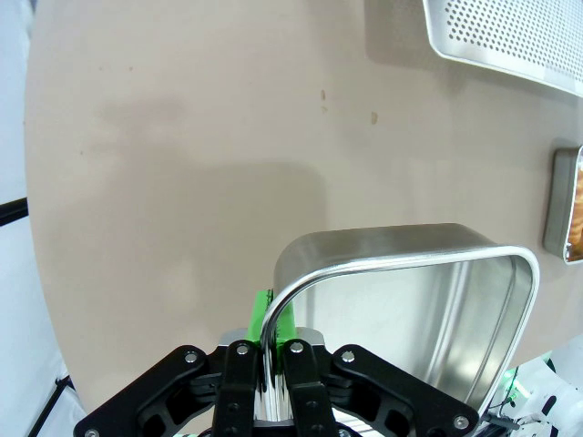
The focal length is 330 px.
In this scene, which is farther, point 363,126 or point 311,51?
point 363,126

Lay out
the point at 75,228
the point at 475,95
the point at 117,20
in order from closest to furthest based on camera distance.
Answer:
1. the point at 117,20
2. the point at 75,228
3. the point at 475,95

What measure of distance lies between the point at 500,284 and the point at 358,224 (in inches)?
7.80

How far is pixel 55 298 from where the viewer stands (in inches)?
11.82

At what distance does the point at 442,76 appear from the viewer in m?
0.327

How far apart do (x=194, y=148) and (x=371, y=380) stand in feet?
0.866

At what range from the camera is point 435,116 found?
336mm

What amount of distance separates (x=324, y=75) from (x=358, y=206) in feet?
0.457

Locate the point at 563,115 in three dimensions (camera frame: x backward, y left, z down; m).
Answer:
(-0.377, -0.432, -0.172)

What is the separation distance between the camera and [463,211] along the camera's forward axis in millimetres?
371

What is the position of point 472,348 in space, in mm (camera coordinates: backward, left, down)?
(-177, -114, 79)

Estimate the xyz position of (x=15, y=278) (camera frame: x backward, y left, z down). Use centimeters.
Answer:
(-75.3, 85.2, 17.0)

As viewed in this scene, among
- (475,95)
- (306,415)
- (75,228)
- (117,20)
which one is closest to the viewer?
(306,415)

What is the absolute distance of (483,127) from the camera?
35.1cm

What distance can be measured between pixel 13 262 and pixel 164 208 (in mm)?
854

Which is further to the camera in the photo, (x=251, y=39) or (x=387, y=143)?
(x=387, y=143)

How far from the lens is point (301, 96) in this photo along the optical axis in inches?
12.01

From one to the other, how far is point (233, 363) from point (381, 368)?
0.047m

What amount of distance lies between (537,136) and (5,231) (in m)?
1.242

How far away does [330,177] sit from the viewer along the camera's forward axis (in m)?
0.329

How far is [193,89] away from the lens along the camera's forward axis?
11.19 inches

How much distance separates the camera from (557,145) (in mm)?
385
